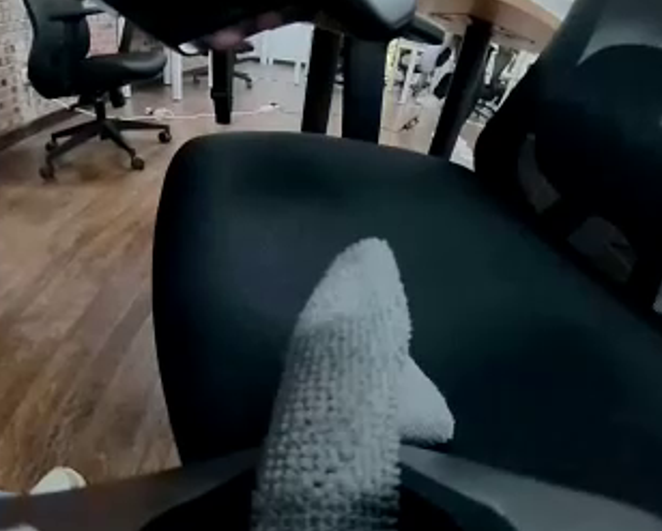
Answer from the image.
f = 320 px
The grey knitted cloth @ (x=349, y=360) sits 8.4 cm from the camera.
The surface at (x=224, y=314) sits 16.1 cm from the camera.
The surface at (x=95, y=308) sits 68.9 cm from the camera.
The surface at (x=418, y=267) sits 22.5 cm from the camera.
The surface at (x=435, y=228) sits 27.6 cm from the camera.
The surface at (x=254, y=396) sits 13.6 cm from the camera.
